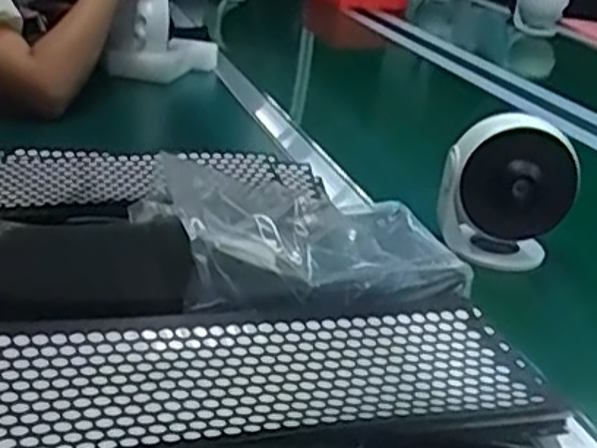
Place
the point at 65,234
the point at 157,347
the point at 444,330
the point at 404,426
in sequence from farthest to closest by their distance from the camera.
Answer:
the point at 65,234 → the point at 444,330 → the point at 157,347 → the point at 404,426

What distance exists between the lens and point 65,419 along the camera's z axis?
1.499ft

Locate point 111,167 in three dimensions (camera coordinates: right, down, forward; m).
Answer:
(-0.192, -0.058, 0.840)

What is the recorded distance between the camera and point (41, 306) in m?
0.553

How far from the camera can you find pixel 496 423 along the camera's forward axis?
1.626ft

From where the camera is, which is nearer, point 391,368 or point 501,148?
point 391,368

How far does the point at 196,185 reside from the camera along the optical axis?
0.712 metres

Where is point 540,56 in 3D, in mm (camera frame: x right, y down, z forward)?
(563, -389, 1916)

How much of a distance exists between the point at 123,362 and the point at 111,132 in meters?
0.715

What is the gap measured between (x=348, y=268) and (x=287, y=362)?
119 millimetres

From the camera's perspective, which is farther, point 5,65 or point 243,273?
point 5,65

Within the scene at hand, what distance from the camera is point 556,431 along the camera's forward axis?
0.512 meters

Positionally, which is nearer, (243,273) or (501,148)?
(243,273)

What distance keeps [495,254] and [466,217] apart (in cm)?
4.4

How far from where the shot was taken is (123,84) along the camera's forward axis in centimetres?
115.8

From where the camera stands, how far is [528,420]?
0.505 m

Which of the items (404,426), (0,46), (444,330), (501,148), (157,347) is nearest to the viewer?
(404,426)

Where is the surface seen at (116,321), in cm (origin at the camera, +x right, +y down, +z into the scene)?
(-12.1, 6.5, 54.1)

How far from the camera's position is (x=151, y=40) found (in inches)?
46.83

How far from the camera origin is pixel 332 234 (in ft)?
2.102

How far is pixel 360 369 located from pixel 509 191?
0.913ft

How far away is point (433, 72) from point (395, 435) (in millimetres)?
2443

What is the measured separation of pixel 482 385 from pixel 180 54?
2.669 ft
